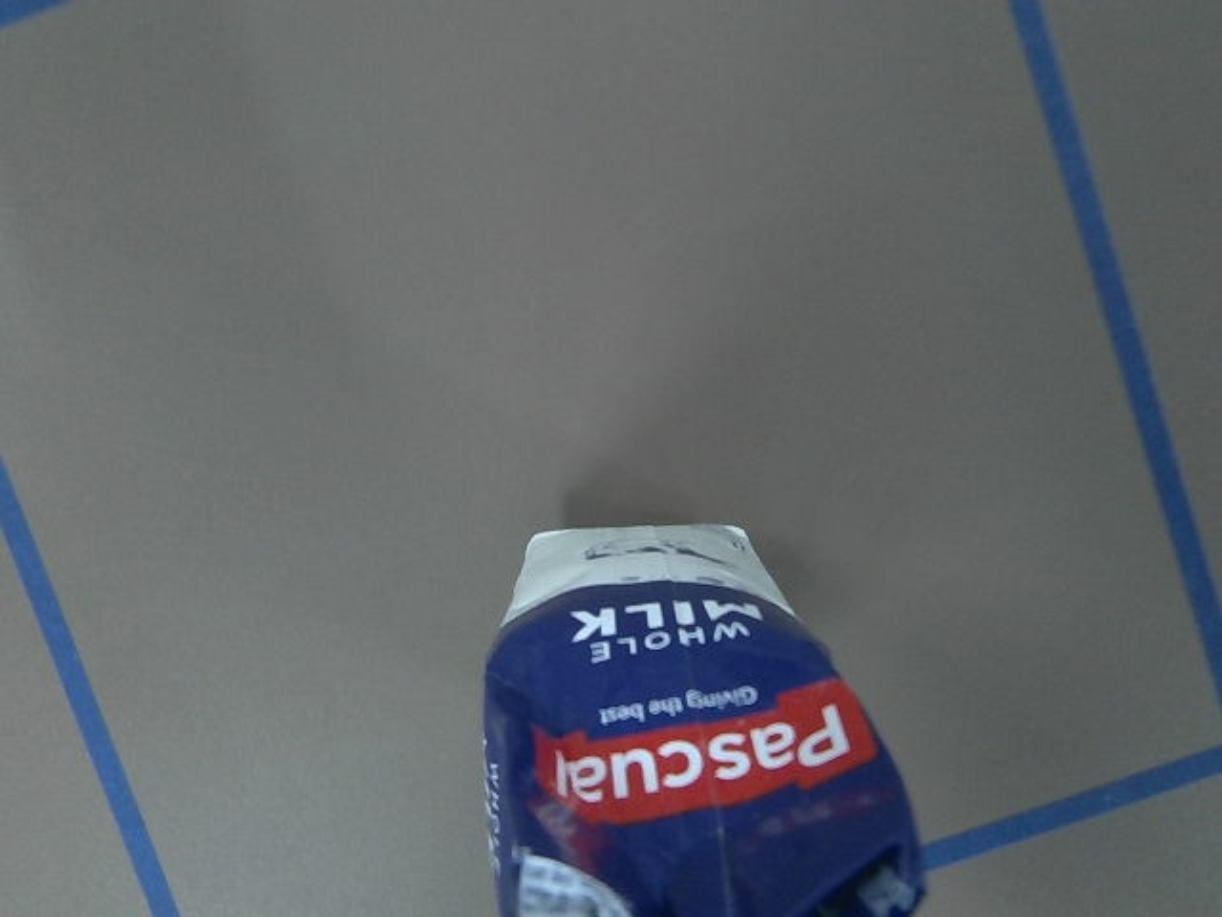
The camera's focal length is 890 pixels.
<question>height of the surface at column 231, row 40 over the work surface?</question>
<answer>Relative to the work surface, the height of the surface at column 231, row 40 is 0.0 centimeters.</answer>
